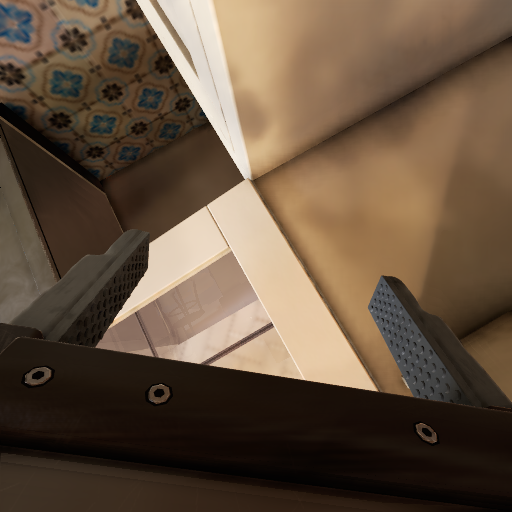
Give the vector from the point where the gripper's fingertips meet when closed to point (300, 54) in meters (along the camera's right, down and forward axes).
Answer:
(0.028, -0.151, 0.072)

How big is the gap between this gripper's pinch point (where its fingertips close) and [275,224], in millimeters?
176

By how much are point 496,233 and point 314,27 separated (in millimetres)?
269

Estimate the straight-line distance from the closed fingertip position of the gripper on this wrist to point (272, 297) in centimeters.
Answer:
16.5

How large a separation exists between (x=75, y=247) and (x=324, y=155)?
0.881 metres

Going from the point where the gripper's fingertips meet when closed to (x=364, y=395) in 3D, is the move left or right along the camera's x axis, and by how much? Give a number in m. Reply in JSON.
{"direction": "right", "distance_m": 0.018}

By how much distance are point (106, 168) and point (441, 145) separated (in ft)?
4.957

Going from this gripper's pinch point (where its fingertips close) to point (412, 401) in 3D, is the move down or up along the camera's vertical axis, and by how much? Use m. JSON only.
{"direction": "down", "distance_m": 0.023}

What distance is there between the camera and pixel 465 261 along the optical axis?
319 millimetres

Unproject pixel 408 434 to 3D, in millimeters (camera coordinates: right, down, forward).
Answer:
(28, 33, 59)

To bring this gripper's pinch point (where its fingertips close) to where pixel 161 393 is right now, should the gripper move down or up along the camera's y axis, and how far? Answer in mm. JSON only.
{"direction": "down", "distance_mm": 17}

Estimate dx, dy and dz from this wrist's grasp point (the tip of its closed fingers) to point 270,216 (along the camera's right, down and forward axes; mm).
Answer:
(11, -49, 173)

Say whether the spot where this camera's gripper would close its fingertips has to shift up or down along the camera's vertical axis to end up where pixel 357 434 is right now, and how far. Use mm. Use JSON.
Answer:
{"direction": "down", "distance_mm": 24}

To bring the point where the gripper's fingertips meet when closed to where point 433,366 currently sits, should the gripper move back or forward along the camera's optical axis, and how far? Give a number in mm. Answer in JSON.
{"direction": "back", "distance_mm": 49}

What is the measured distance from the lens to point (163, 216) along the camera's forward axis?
1.486 meters

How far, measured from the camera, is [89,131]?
4.195 feet

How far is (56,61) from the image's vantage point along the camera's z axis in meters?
0.993

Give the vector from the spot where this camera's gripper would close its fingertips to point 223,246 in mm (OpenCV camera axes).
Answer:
(-39, -18, 181)

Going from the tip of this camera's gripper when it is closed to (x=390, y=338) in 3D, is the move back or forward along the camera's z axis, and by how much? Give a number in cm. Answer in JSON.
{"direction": "back", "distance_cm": 1.9}

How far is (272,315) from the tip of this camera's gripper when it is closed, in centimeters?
16.7
